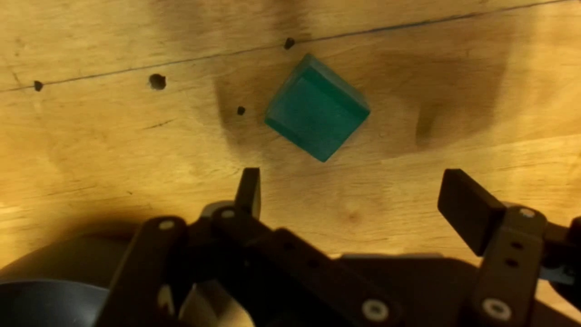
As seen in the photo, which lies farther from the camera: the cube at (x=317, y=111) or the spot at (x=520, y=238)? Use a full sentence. In terms of distance to the camera, between the cube at (x=317, y=111) and the spot at (x=520, y=238) the larger belongs to the cube at (x=317, y=111).
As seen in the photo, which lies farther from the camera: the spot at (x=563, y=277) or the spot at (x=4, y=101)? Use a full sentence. In terms of distance to the camera, between the spot at (x=563, y=277) and the spot at (x=4, y=101) the larger belongs to the spot at (x=4, y=101).
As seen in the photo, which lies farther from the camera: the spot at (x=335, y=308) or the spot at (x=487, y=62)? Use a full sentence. In terms of distance to the camera, between the spot at (x=335, y=308) and the spot at (x=487, y=62) the larger belongs to the spot at (x=487, y=62).
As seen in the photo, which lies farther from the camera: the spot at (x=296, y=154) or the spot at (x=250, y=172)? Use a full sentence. In terms of distance to the camera, between the spot at (x=296, y=154) and the spot at (x=250, y=172) the larger belongs to the spot at (x=296, y=154).
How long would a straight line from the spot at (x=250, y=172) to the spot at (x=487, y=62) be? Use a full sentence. The estimated distance from the spot at (x=487, y=62) to the spot at (x=250, y=172) is 14.0 cm.
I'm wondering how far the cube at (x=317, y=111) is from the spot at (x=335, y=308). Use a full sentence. Between the spot at (x=335, y=308) and the cube at (x=317, y=111), the distance is 10.9 cm.
